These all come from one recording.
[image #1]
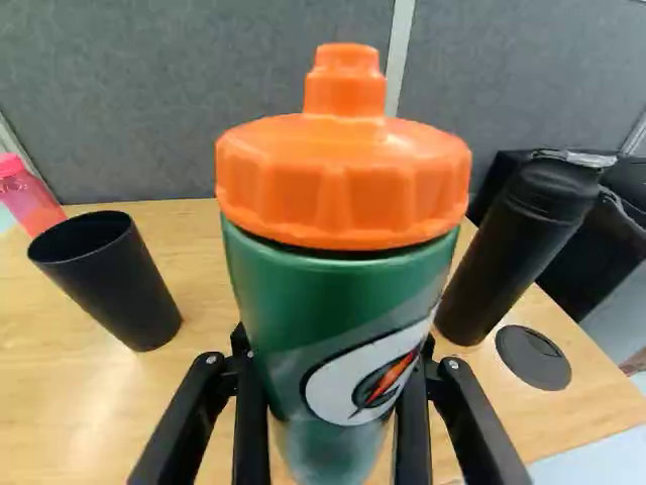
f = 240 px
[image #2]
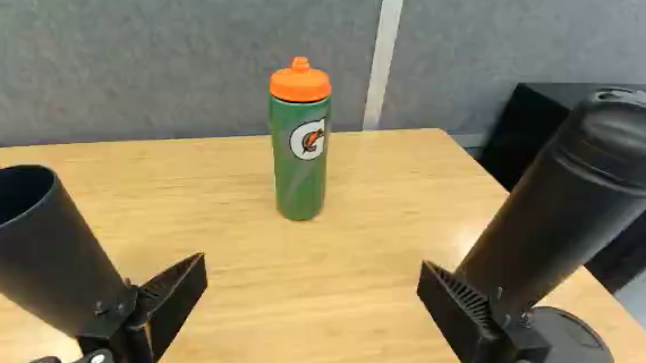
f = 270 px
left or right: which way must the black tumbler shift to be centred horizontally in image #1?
right
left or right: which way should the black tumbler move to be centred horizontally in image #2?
left
